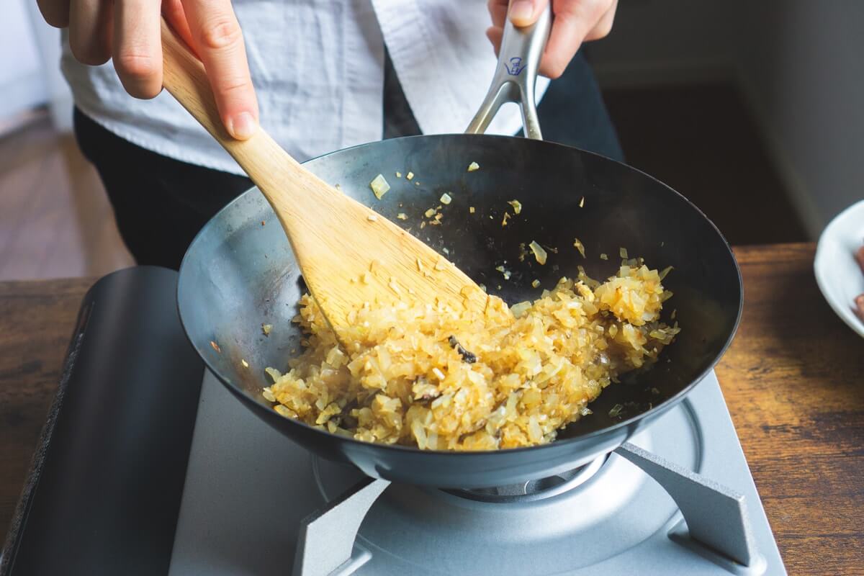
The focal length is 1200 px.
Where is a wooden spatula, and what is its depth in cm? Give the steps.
Location: (325, 217)
Endpoints: (161, 42), (480, 308)
Size in pixels = √((480 - 161)² + (308 - 42)²) = 415 px
True size ≈ 22.0 cm
Distance = focal length · true size / size in pixels = 1200 · 22.0 / 415 = 63.6 cm
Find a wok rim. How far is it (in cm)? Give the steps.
Location: (521, 449)
Endpoints: (180, 320), (741, 315)
Size in pixels = √((741 - 180)² + (320 - 315)²) = 561 px
True size ≈ 23.8 cm
Distance = focal length · true size / size in pixels = 1200 · 23.8 / 561 = 50.9 cm
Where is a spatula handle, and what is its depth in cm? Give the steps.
Location: (208, 115)
Endpoints: (161, 21), (279, 187)
Size in pixels = √((279 - 161)² + (187 - 21)²) = 204 px
True size ≈ 10.3 cm
Distance = focal length · true size / size in pixels = 1200 · 10.3 / 204 = 60.6 cm
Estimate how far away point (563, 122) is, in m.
0.86
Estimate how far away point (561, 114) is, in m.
0.86
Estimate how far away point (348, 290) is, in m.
0.64
